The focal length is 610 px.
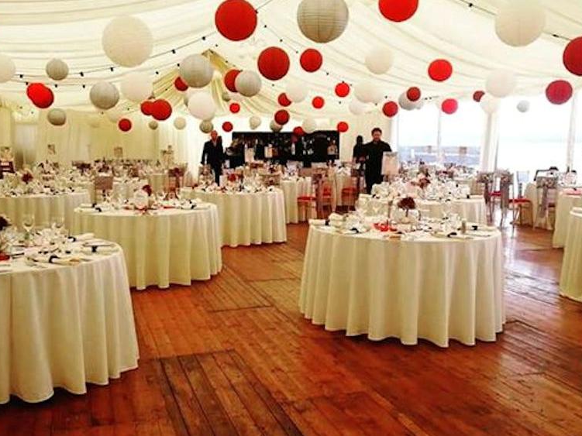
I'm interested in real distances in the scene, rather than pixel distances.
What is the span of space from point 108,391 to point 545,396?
9.06 ft

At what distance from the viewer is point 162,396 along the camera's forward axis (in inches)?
148

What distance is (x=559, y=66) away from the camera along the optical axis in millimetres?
9594

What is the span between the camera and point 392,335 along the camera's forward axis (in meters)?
4.89

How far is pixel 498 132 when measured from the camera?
48.9 feet

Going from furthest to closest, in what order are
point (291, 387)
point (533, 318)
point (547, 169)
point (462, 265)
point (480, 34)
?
1. point (547, 169)
2. point (480, 34)
3. point (533, 318)
4. point (462, 265)
5. point (291, 387)

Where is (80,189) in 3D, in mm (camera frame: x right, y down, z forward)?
(-3354, -458, 9567)

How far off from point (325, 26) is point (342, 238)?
1666 millimetres

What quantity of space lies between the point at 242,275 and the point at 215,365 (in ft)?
9.71

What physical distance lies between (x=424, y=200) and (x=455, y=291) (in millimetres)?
3735

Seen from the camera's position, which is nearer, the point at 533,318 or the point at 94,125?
the point at 533,318

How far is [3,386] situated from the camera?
11.4 feet

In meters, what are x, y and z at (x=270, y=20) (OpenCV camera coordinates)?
(-0.32, -2.96, 9.08)

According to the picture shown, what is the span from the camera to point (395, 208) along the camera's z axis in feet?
17.9

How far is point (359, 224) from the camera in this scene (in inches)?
208

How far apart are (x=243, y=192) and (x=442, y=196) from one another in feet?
9.68

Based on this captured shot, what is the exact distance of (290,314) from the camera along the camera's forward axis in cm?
557

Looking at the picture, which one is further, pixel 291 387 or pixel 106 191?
pixel 106 191

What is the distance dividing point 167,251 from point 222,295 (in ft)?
2.56

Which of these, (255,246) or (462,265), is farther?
(255,246)

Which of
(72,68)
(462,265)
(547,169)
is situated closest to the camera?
(462,265)

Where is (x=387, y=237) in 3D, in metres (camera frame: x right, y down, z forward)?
(0.76, 0.15, 4.83)

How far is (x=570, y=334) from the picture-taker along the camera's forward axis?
5.21 m
